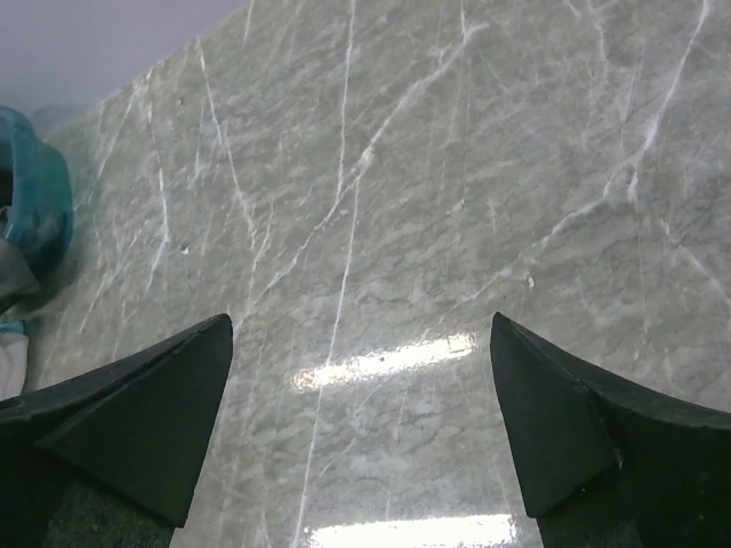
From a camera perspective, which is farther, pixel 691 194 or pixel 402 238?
pixel 402 238

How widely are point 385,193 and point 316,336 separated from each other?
0.14 metres

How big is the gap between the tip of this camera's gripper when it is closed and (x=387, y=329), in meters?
0.22

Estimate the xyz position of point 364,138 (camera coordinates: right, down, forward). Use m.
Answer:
(-0.009, -0.122, 0.413)

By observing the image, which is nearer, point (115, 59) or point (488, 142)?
point (488, 142)

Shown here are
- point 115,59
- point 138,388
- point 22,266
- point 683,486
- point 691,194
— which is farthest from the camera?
point 115,59

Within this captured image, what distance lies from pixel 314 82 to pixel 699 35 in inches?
12.72

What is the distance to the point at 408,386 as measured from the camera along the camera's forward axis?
34.5cm

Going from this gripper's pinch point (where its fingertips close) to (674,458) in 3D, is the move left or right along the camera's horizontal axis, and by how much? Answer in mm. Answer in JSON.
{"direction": "right", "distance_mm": 44}

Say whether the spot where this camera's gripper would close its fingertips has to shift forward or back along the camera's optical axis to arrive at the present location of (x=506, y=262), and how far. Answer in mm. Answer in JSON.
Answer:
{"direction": "forward", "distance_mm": 181}

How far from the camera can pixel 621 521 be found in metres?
0.07

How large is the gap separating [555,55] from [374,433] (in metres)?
0.33

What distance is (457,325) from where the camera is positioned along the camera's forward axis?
0.34 meters

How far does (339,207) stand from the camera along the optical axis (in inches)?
16.12

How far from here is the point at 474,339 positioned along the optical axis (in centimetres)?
32.9

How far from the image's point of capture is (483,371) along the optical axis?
322 mm

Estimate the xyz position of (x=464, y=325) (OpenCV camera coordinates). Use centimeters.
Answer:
(6.7, 4.0, 33.5)

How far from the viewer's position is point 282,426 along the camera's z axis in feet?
1.28

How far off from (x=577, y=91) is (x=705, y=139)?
0.09 metres

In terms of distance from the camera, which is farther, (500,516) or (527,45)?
(527,45)

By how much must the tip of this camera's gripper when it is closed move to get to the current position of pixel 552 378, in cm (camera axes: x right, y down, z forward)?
(4.3, 0.4, -5.3)

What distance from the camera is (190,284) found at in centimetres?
47.8

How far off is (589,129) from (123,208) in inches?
20.84

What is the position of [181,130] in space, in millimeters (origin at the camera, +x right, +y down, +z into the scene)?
(-235, -171, 542)

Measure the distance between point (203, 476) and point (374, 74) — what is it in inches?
16.15

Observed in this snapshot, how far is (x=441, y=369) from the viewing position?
0.34 meters

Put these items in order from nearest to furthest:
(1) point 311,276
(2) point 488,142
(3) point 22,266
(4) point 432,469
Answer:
(4) point 432,469 < (2) point 488,142 < (1) point 311,276 < (3) point 22,266
